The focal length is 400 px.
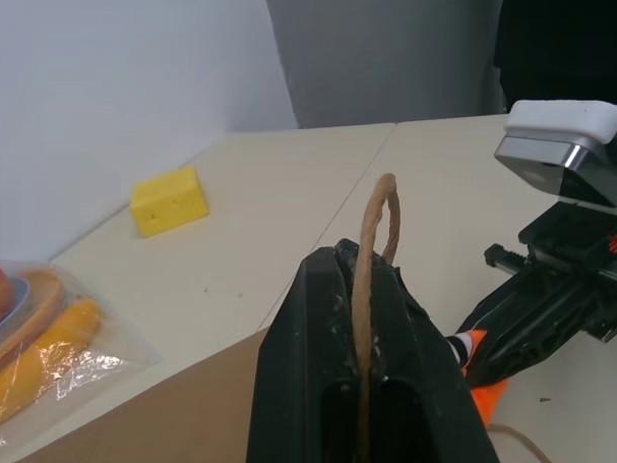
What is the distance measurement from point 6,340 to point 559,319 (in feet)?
1.385

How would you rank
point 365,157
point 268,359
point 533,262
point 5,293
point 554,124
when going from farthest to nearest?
point 365,157 → point 5,293 → point 533,262 → point 554,124 → point 268,359

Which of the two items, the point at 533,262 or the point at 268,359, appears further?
the point at 533,262

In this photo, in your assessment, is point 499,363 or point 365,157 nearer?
point 499,363

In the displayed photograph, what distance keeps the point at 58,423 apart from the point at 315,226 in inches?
12.67

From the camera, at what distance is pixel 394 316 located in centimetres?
6.5

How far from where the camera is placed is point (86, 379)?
0.360 m

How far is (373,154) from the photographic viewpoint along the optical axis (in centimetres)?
65.2

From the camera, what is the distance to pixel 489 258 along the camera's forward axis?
0.262 meters

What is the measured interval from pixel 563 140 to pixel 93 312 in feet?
1.426

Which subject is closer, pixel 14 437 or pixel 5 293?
pixel 14 437

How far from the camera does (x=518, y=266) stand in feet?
0.749

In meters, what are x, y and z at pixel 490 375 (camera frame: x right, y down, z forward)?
(0.079, 0.063, 0.176)

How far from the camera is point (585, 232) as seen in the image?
18.1 centimetres

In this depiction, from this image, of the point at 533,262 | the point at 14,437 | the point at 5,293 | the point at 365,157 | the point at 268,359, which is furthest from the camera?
the point at 365,157

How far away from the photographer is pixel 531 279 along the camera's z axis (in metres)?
0.197

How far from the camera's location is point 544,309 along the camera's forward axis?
0.589ft

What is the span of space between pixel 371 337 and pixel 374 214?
32 millimetres

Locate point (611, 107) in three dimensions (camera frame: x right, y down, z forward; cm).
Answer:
(11.1, -4.5, 14.7)

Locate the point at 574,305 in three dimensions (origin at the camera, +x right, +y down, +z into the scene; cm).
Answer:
(11.7, 3.3, 17.7)

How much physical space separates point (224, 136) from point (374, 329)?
2.969 feet

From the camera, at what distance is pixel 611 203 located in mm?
170

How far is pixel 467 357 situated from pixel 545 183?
0.277 feet
